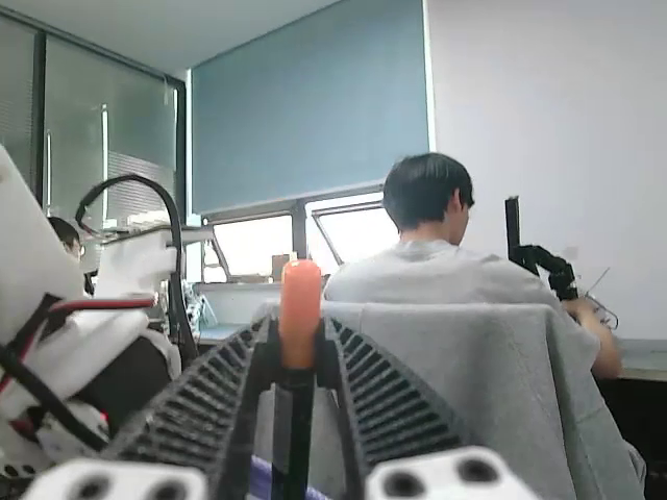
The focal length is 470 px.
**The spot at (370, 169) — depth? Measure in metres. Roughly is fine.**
2.22 metres

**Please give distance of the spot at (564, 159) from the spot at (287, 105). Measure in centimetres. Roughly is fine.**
141 centimetres

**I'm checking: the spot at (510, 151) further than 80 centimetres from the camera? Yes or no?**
Yes

